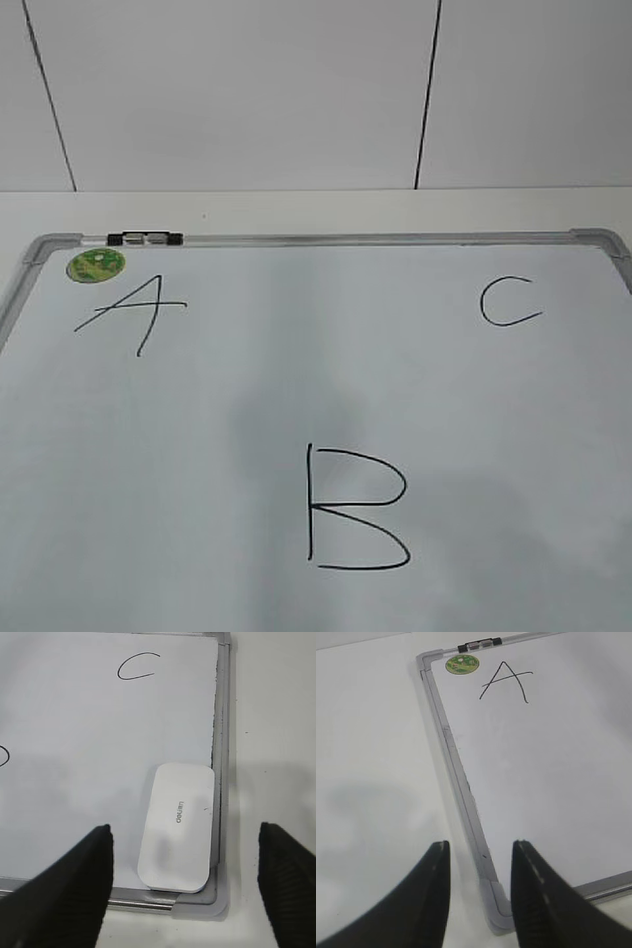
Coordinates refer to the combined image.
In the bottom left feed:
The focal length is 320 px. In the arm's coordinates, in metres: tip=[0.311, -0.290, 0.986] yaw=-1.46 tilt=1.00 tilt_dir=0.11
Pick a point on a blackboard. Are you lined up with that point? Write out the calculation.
Blackboard: pixel (75, 730)
Where the gripper would land if lowered straight down: (181, 926)
Gap right in the image ~ -0.133 m
Gap up in the image ~ 0.232 m
Image right, in the arm's axes = (cos(yaw), sin(yaw)) = (cos(-1.46), sin(-1.46)) = (0.111, -0.994)
Image up, in the arm's axes = (-sin(yaw), cos(yaw)) = (0.994, 0.111)
Move = gap right * image right + gap up * image up = -0.133 * (0.111, -0.994) + 0.232 * (0.994, 0.111) = (0.216, 0.158) m
New position = tip + move = (0.311, -0.290) + (0.216, 0.158) = (0.527, -0.132) m
Distance to move = sqrt(0.216**2 + 0.158**2) = 0.268 m
Lined up (within 0.02 m)? 0.268 >= 0.02, so no
